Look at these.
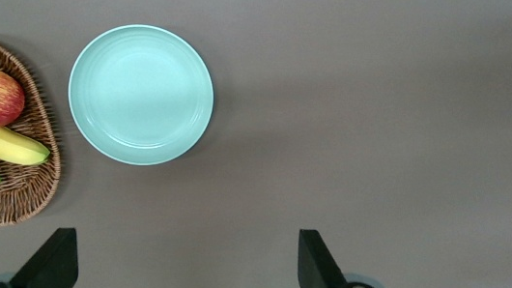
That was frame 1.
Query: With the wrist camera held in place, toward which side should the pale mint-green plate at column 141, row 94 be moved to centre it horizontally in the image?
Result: right
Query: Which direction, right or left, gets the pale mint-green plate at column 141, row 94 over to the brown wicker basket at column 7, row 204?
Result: left
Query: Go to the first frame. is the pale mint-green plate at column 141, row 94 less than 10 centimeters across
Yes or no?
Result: no
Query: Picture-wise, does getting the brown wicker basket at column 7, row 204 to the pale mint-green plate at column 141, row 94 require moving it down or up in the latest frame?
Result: up
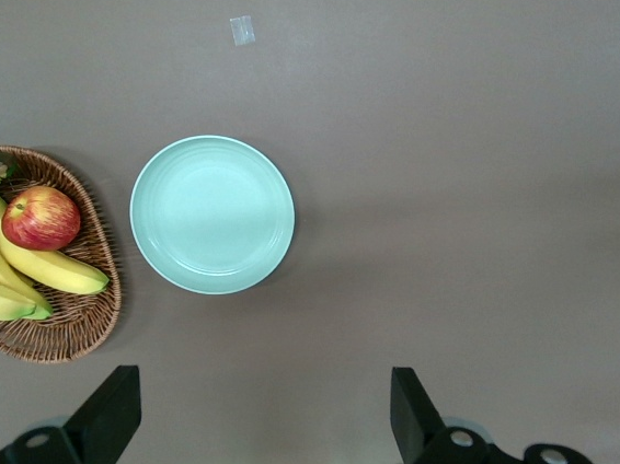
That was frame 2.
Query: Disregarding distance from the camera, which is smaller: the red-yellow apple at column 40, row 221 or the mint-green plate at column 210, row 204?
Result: the red-yellow apple
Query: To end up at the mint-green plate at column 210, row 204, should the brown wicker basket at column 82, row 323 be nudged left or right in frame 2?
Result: right
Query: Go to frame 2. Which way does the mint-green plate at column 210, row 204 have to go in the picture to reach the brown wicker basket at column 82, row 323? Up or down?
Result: down
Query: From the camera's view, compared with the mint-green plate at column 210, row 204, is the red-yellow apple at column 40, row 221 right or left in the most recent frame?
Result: left
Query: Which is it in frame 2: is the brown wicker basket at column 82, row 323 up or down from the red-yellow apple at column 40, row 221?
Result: down
